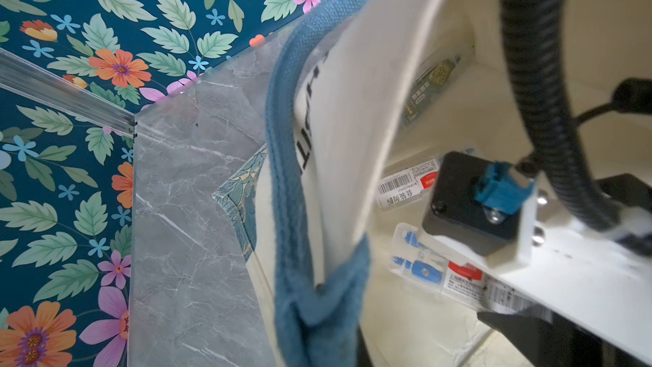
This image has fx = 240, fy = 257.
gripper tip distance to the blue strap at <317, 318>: 3.3 cm
